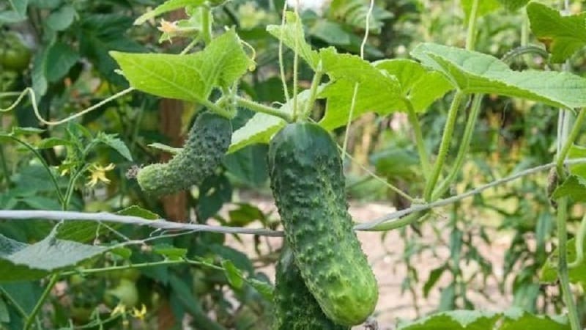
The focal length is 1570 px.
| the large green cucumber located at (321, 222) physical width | 1.3 inches. |
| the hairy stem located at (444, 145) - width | 0.2 inches. |
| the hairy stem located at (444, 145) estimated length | 2.7 inches. |
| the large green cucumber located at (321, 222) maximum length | 4.3 inches. |
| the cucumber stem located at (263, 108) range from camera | 33.5 inches. |
